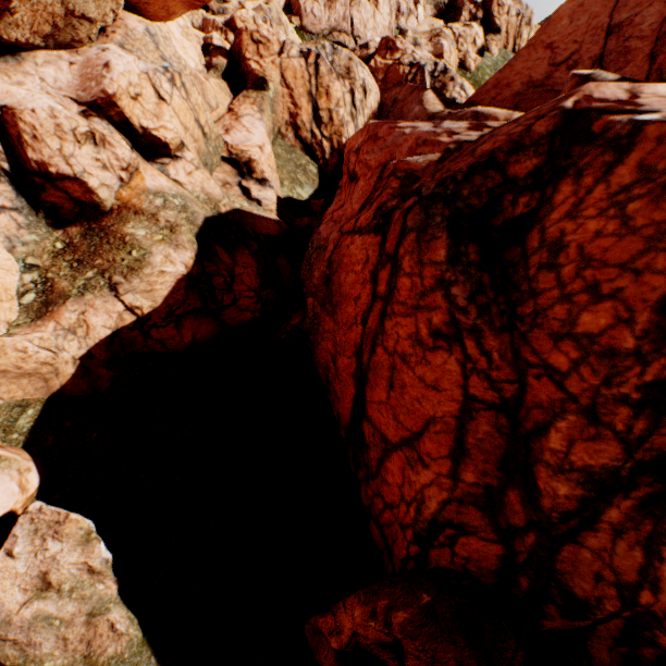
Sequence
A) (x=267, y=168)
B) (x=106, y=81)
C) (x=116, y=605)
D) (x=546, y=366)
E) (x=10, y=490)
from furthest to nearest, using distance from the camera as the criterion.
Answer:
(x=267, y=168), (x=106, y=81), (x=10, y=490), (x=116, y=605), (x=546, y=366)

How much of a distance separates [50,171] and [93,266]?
358 centimetres

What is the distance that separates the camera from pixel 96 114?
13.1 metres

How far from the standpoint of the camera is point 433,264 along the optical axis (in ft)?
27.0

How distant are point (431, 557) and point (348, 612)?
2311 mm

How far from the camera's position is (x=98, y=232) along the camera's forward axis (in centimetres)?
1343

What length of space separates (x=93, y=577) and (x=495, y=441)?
30.6 ft

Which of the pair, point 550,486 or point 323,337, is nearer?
point 550,486

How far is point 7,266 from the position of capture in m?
11.6

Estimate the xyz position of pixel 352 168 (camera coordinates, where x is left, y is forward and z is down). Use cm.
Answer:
(-80, 1457, -692)

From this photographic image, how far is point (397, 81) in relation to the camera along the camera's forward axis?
32482 millimetres

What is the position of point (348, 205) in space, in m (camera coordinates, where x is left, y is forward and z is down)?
(-0.65, 14.39, -5.30)

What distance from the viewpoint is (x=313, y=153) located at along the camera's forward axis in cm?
2689

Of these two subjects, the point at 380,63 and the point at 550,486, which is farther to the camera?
the point at 380,63

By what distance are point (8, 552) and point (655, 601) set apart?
42.4 ft

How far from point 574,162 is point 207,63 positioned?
29024 mm

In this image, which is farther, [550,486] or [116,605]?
[116,605]

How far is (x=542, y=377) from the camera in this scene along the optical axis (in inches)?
257

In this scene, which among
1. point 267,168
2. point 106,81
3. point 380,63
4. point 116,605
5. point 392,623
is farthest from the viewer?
point 380,63

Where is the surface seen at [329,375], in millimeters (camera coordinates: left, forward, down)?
(152, 13659, 1677)

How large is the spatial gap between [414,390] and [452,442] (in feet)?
4.81

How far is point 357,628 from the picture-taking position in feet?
24.5

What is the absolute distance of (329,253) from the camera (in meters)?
13.2
